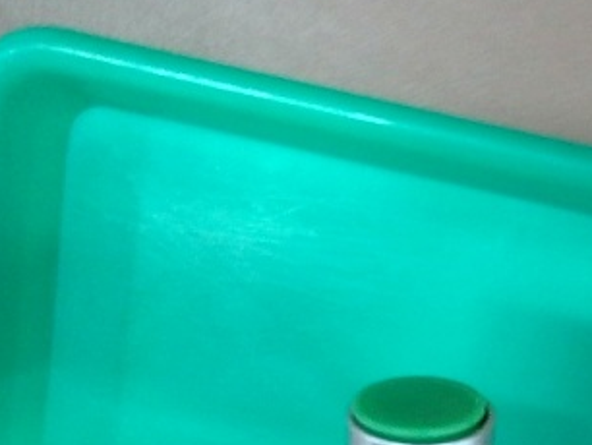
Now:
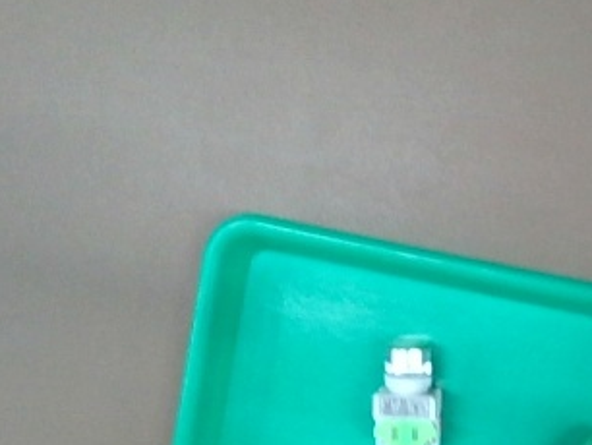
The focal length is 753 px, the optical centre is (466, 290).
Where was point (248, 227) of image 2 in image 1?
[44, 57]
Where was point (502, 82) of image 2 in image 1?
out of view
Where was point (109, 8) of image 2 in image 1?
out of view
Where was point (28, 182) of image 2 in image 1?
out of view
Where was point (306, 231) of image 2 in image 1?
[168, 66]
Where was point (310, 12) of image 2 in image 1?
out of view
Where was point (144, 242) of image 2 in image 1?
out of view
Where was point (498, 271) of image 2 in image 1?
[564, 158]
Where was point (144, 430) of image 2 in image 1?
out of view
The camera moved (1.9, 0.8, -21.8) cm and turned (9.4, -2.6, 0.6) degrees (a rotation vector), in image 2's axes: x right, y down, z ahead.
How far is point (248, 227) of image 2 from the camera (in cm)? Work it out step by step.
In image 1: (44, 57)
Lens distortion: small
With the camera's turn undone = (44, 57) rotated by (-9.4, 2.6, -0.6) degrees = (100, 195)
Shift in x = 100 - 248 = -148 px
Pixels from centre = 100 - 466 = -366 px
Depth = (focal length * move right - pixels from centre * move ahead) / shift = (753 * 1.9 - (-366) * (-21.8)) / (-148) = (1430.7 - 7978.8) / (-148) = -6548.1 / (-148) = 44.2 cm
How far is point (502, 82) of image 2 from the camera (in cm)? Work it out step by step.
In image 1: out of view, so can't triangulate
Estimated depth ≈ 44.2 cm
